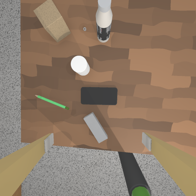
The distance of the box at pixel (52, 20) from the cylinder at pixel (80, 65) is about 15 centimeters.
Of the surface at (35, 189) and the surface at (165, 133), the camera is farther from the surface at (35, 189).
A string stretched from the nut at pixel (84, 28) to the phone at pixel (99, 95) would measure 26 centimeters.
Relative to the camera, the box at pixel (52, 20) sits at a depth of 27 centimeters.
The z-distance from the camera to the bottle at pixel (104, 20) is 24 centimeters.
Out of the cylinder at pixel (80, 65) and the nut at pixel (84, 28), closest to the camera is the cylinder.
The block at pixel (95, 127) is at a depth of 36 centimeters.
